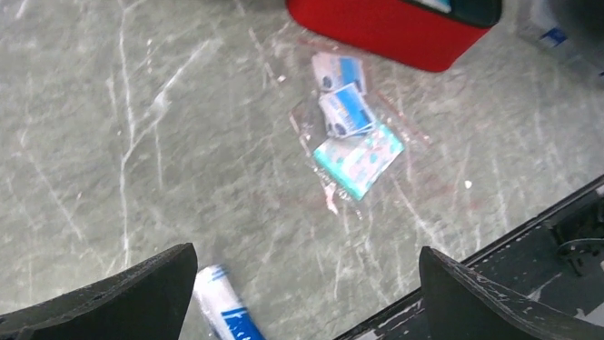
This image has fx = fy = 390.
**Question:** Does the blue label @ (244, 332) lie on the left-hand or right-hand side of the gripper?
**Answer:** It's left for the blue label @ (244, 332).

**Question:** find the forward offset of the blue label @ (244, 332) from the fingertips along the approach axis
**Answer:** That'd be 3.6 cm.

